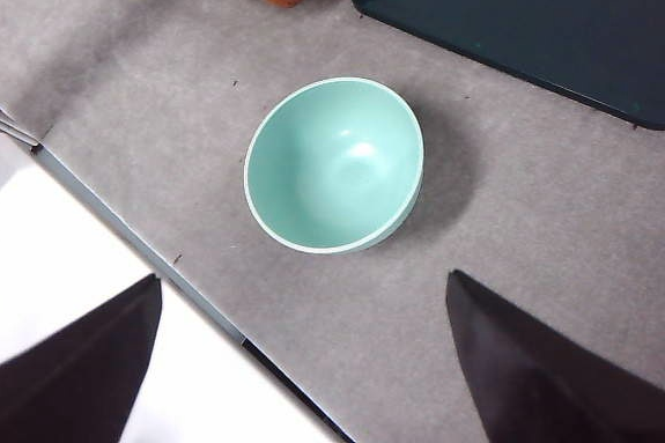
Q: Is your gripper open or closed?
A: It is open.
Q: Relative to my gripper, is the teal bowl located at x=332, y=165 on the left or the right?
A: right
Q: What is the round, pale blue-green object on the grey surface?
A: It is a bowl.
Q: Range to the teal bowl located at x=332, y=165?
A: 376 mm
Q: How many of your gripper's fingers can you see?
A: I can see two gripper fingers.
